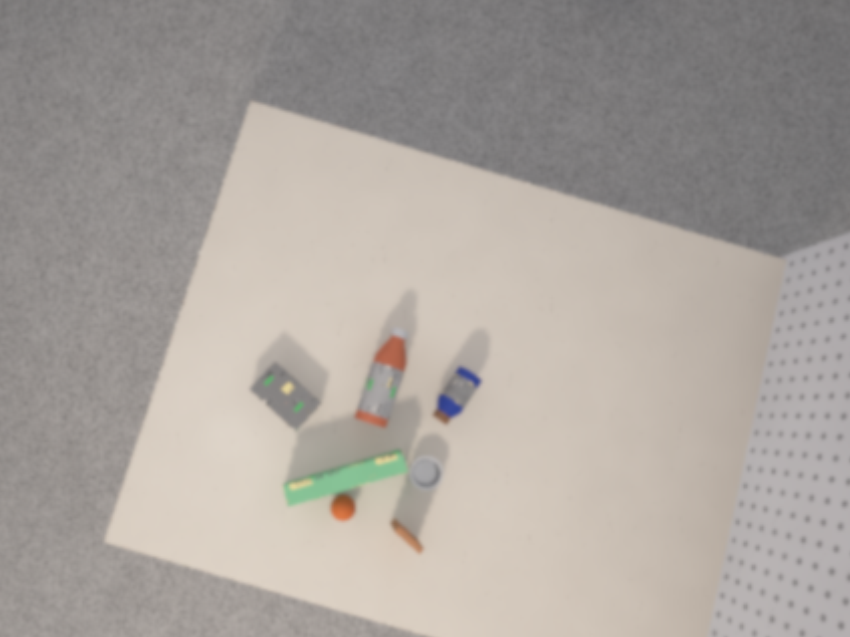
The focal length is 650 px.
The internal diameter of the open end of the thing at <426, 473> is 47mm.
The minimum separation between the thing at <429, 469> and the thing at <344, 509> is 100mm.
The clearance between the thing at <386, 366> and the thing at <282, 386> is 60mm.
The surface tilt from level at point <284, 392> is 0°.
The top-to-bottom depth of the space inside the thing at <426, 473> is 20mm.
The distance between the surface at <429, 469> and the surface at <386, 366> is 194mm.
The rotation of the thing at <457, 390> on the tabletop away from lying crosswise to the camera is 56°.
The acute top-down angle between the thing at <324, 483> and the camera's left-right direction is 17°.
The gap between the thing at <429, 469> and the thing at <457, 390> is 58mm.
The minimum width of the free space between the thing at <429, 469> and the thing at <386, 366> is 73mm.
